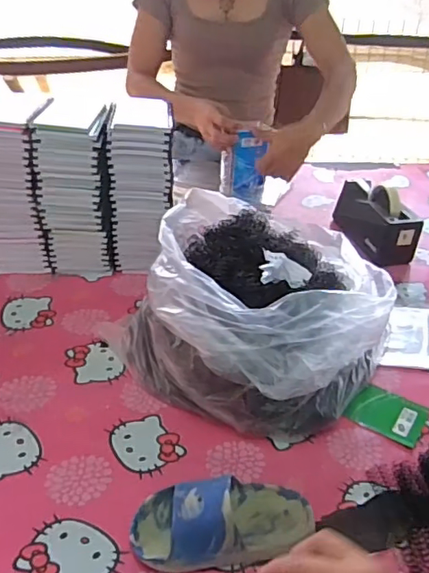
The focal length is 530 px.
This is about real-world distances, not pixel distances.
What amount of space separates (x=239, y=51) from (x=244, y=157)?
0.894 feet

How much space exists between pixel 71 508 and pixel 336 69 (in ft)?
3.511

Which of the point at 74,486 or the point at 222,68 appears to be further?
the point at 222,68

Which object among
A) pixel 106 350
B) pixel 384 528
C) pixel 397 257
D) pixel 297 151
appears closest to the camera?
pixel 384 528

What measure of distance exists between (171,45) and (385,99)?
1001mm

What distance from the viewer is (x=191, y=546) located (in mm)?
473

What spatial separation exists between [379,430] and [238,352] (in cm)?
21.9

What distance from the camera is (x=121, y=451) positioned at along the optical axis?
0.602m

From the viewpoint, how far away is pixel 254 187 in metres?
1.229

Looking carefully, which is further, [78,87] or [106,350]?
[78,87]

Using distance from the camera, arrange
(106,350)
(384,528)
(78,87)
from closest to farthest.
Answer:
(384,528), (106,350), (78,87)

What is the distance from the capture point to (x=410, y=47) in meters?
1.876

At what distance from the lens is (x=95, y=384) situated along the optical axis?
2.264ft

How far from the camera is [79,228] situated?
848mm

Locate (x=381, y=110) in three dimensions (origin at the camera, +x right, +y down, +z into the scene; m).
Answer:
(0.642, -0.661, 2.019)

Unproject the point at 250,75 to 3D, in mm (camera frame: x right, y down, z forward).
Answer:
(93, -505, 1313)

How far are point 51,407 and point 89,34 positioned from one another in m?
1.504

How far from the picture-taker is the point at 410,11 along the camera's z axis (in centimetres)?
186.2

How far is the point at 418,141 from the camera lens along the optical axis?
2.077m

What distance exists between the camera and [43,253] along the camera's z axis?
2.864 feet

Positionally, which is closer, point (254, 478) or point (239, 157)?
point (254, 478)

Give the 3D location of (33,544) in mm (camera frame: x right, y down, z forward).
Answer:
(-172, 248, 508)

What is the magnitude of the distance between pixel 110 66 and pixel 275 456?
1.530 m
